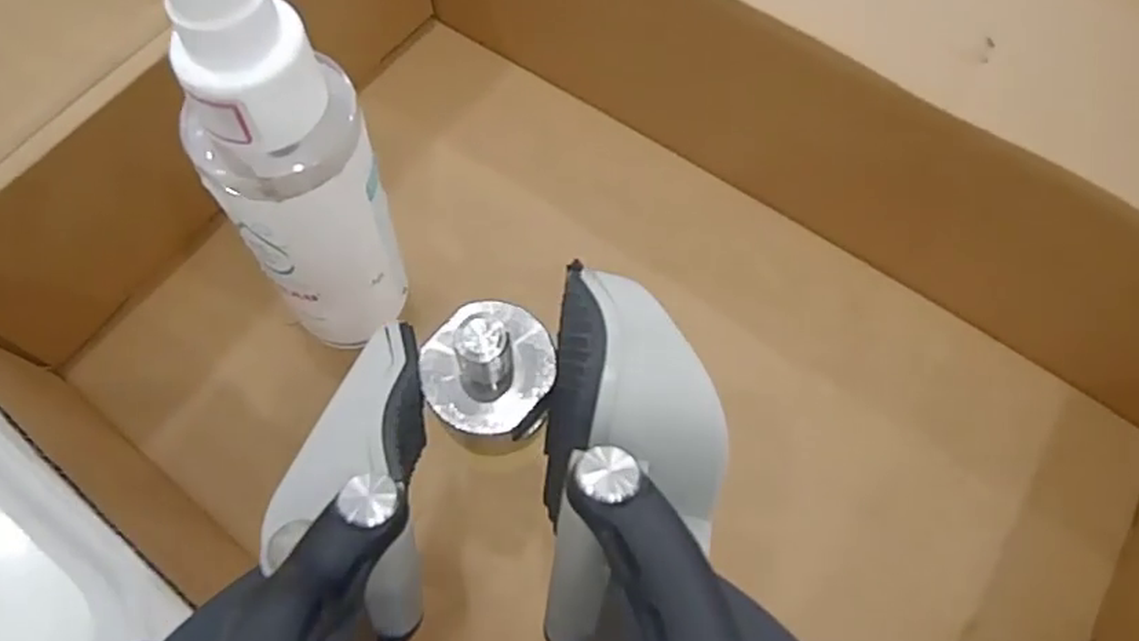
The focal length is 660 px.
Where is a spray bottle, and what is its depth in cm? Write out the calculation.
Position in the image: (274, 133)
Edge pixels: (198, 172), (344, 73)
Size in pixels = √((344 - 198)² + (172 - 73)²) = 176 px
True size ≈ 3.7 cm
Distance = focal length × true size / size in pixels = 660 × 3.7 / 176 = 13.9 cm
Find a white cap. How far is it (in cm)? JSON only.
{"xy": [243, 51], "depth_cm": 11.8}
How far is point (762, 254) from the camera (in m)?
0.230
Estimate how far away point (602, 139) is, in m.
0.251
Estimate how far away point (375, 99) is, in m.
0.261
